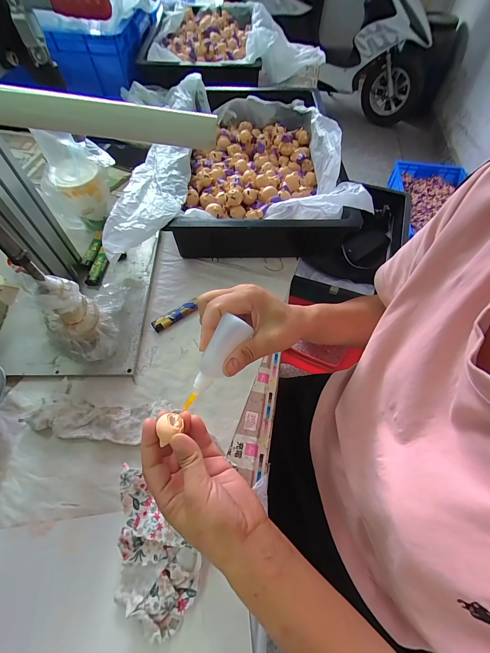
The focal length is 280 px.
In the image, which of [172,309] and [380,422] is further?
[172,309]

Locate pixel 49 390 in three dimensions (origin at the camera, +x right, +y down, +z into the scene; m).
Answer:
(-0.261, 0.086, 0.379)

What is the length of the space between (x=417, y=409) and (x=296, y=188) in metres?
0.435

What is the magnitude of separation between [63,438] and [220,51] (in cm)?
87.3

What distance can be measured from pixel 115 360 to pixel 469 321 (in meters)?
0.399

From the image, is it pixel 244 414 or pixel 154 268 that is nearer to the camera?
pixel 244 414

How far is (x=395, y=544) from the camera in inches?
9.29

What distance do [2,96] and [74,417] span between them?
12.72 inches

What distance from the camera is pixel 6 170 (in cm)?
32.7

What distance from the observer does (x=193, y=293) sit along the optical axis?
0.465 meters

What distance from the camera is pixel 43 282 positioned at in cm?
30.9

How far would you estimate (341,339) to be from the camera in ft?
1.233

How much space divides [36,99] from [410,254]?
1.182ft

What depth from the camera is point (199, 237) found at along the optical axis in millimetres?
443

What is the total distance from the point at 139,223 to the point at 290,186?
28.3 cm

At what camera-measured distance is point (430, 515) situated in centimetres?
19.7

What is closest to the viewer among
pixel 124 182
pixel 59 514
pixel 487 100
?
pixel 59 514

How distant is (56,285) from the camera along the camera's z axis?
0.319 m

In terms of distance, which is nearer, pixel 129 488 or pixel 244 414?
pixel 129 488

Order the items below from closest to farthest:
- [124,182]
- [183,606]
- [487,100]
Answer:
[183,606] < [124,182] < [487,100]

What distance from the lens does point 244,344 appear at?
277 mm

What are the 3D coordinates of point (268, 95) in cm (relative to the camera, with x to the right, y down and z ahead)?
(5.3, -51.6, 63.3)

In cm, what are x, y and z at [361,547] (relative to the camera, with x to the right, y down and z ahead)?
(14.3, 27.1, 34.6)
